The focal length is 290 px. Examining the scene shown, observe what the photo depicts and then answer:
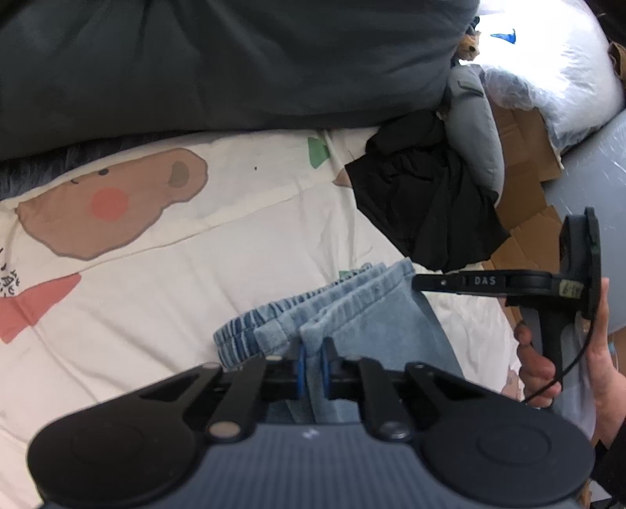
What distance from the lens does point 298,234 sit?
0.970 feet

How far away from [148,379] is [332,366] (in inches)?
6.10

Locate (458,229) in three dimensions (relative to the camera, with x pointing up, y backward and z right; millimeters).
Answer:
(61, -375, 209)

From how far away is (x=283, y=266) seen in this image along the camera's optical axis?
10.69 inches

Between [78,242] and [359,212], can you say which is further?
[359,212]

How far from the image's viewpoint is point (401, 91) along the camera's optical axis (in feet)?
1.075

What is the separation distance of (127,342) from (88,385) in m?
0.047

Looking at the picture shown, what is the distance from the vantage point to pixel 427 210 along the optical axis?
1.203 feet

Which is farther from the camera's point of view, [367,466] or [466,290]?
[466,290]

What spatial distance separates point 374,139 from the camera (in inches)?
14.33

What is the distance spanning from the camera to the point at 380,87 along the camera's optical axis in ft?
1.033

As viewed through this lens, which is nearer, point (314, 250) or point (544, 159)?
point (314, 250)

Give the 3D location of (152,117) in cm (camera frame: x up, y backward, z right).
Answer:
(15.4, -22.4, -16.1)

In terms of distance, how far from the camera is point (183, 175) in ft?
0.836

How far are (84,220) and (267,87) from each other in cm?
22.8

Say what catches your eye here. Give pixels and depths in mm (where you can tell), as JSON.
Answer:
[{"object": "grey cushion", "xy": [475, 129], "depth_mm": 350}, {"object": "dark grey duvet", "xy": [219, 59], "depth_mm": 204}, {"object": "cream bedsheet", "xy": [196, 282], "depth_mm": 224}, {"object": "clear plastic bag", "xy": [548, 78]}]

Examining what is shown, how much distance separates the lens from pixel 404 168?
1.203ft

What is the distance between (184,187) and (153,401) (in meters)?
0.236
